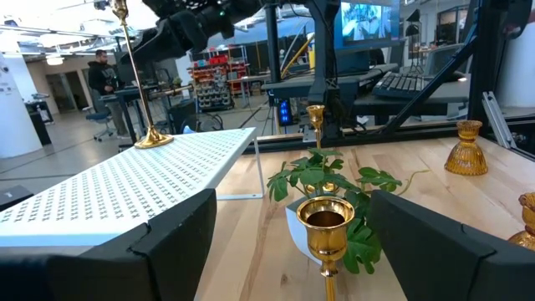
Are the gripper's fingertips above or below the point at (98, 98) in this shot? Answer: The gripper's fingertips appear below the point at (98, 98) in the shot.
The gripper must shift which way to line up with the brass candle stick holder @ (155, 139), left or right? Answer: I'd say left.
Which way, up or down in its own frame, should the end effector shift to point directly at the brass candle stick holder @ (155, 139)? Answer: You'd move down.
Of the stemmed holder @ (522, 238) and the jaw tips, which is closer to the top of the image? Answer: The jaw tips are closer to the top edge than the stemmed holder @ (522, 238).
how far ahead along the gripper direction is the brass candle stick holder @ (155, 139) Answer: Roughly 13.5 inches.
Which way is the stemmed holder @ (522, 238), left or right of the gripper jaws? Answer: Easy: right.
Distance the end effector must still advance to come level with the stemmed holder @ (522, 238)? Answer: Looks like 4.8 inches.
